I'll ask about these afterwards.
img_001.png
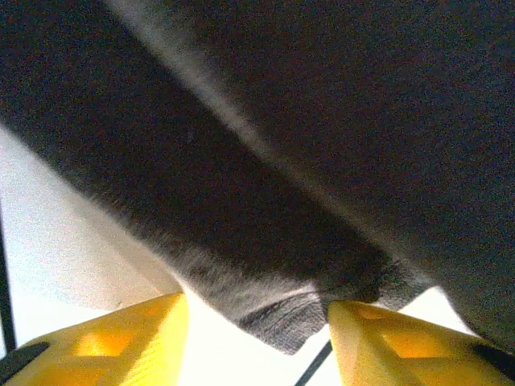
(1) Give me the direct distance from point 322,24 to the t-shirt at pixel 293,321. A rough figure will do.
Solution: 0.08 meters
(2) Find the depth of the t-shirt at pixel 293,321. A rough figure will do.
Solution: 0.10 meters
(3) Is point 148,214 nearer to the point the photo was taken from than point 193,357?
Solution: Yes
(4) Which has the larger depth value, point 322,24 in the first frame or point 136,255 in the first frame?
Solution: Point 136,255 in the first frame
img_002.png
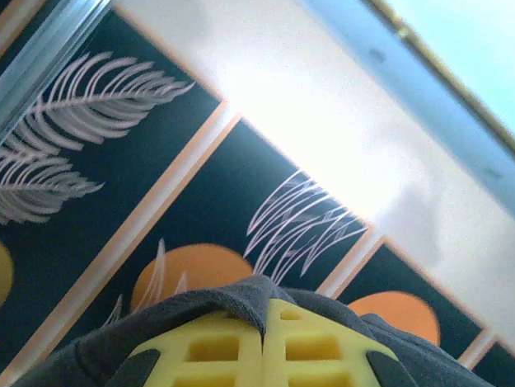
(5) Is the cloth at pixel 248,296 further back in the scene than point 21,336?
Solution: No
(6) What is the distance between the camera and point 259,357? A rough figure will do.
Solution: 0.06 meters
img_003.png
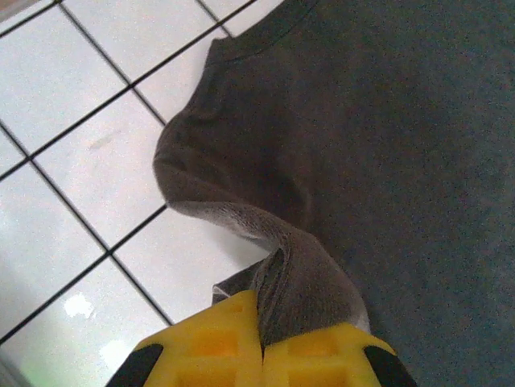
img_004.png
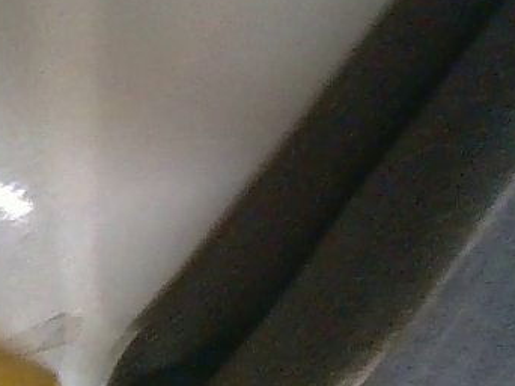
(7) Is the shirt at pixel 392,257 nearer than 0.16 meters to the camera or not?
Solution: Yes
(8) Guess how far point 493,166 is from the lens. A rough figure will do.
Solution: 0.08 meters
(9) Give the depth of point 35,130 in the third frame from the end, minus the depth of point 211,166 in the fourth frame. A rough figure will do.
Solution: 0.43 meters
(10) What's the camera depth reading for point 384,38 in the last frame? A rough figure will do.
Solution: 0.08 meters
